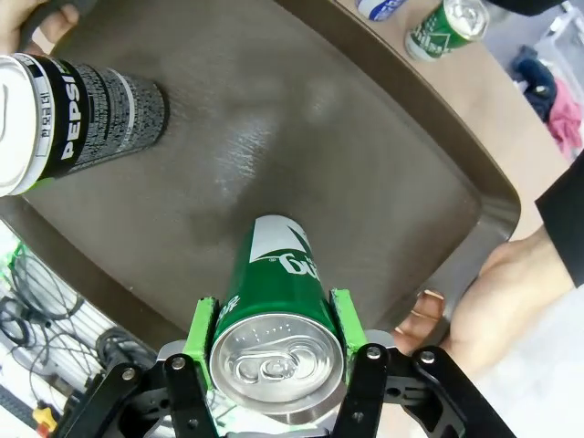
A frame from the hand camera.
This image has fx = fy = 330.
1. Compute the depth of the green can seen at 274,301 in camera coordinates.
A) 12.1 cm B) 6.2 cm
A) 12.1 cm
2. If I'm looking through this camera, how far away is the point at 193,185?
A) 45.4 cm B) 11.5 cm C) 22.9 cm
C) 22.9 cm
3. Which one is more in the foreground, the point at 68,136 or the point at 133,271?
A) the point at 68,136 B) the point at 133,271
A) the point at 68,136
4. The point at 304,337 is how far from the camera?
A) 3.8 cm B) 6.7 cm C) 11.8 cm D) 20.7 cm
C) 11.8 cm
